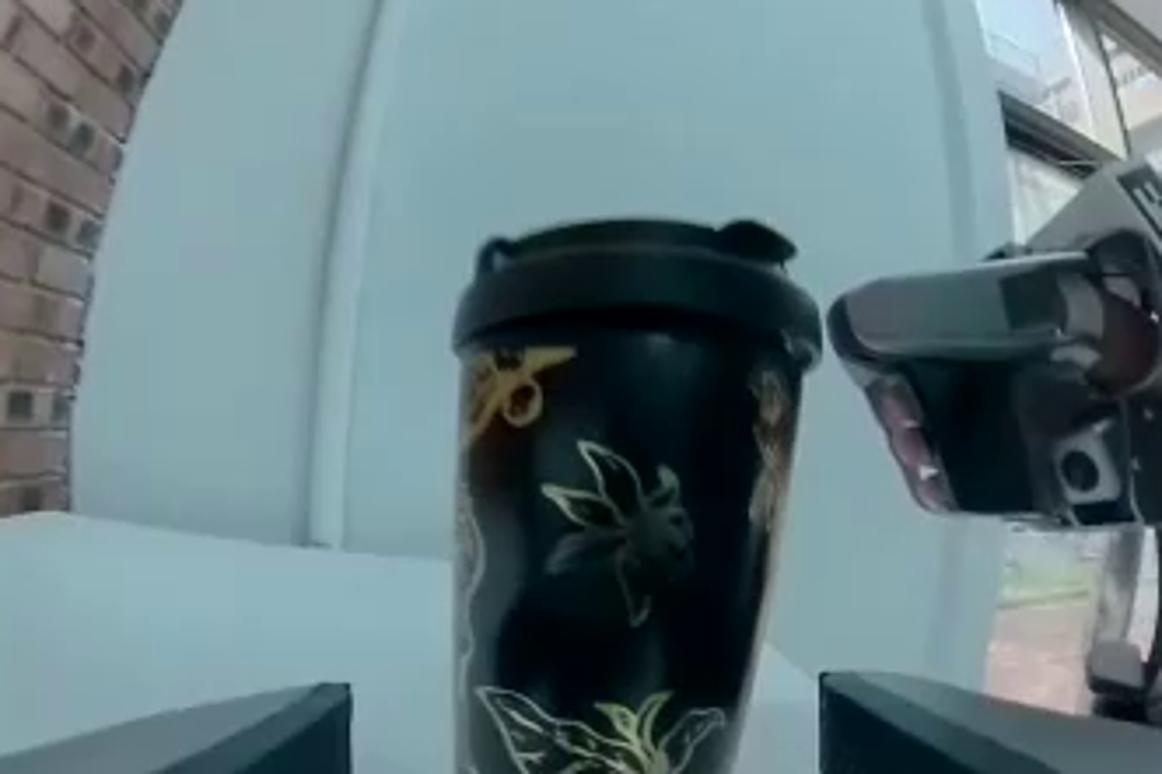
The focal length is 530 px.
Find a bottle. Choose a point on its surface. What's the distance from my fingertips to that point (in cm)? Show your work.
Where the fingertips would meet: pixel (614, 675), depth ≈ 11.0 cm
Bottle: pixel (624, 597), depth ≈ 9.2 cm
Ahead = object depth - fingertip depth = 9.2 - 11.0 = -1.8 cm
Right of the fingertips ≈ 0.0 cm
Down from the fingertips ≈ -2.4 cm
Straight-line distance = √(ahead² + right² + down²) = √((-1.8)² + 0.0² + (-2.4)²) = 3.0 cm
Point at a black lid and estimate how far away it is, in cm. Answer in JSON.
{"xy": [631, 271], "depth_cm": 8.7}
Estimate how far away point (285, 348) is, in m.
0.595
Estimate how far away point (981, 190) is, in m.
0.684
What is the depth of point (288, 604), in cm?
38.6
